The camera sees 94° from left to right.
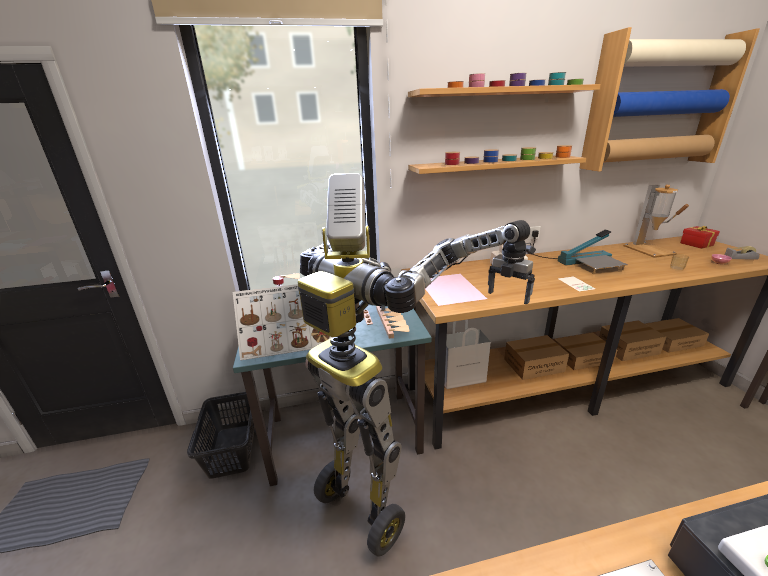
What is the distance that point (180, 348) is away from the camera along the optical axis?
2.114 metres

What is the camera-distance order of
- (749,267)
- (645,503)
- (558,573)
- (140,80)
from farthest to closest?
1. (749,267)
2. (645,503)
3. (140,80)
4. (558,573)

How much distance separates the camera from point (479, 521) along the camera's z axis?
1.700 m

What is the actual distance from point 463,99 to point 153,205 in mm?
1663

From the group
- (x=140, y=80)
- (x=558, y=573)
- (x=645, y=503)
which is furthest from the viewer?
(x=645, y=503)

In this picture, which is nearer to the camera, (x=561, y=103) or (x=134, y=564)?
(x=134, y=564)

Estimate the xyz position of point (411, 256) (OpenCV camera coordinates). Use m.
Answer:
(0.168, -0.192, 2.194)

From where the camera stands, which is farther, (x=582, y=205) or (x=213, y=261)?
(x=582, y=205)

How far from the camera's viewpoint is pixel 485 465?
1971 mm

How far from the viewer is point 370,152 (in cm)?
197.7

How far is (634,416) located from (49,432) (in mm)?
3566

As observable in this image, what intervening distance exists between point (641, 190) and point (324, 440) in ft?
8.447

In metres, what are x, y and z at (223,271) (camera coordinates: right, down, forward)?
(-0.884, -0.091, 1.984)

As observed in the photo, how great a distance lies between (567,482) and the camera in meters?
1.863

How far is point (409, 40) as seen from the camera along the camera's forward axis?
1726 mm

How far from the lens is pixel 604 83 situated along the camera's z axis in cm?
194.1

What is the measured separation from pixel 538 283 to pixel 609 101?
104.0 cm

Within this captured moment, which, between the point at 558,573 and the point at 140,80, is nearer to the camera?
the point at 558,573

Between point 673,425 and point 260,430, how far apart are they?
7.830 ft

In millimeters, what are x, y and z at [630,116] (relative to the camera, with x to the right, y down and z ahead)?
(1457, -1014, 2129)

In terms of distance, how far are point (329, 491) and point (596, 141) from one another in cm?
236.9

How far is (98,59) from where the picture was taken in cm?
151.0

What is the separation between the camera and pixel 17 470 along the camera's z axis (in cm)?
204.9
